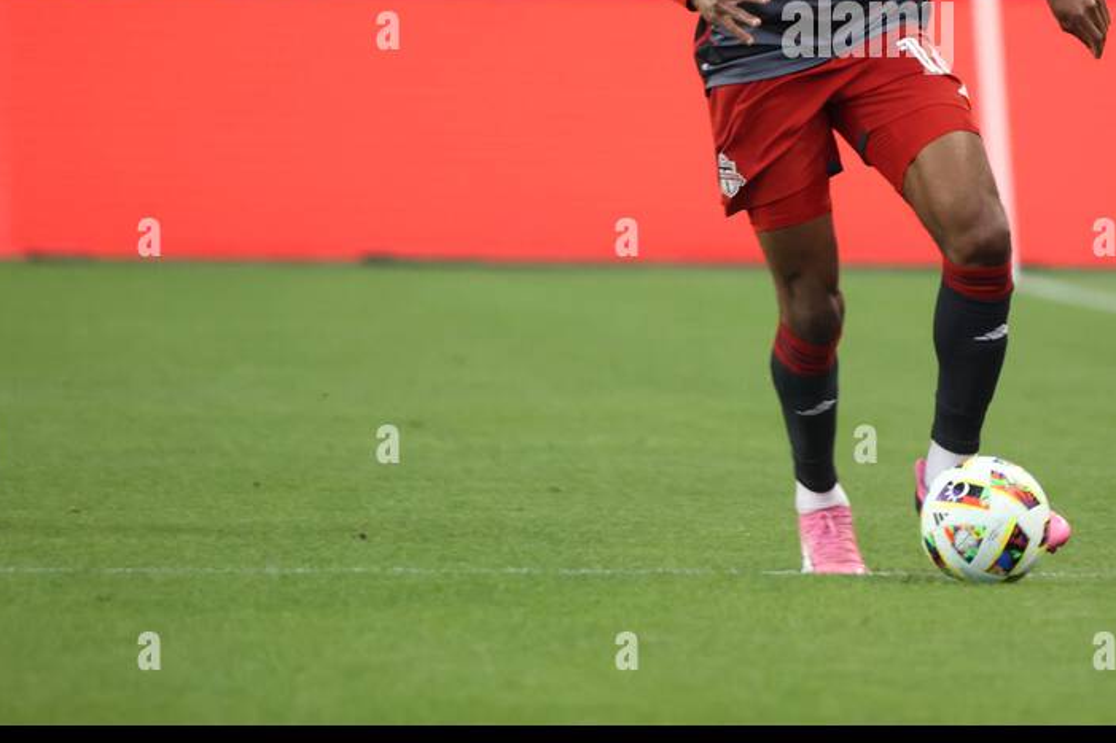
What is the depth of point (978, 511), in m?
8.258
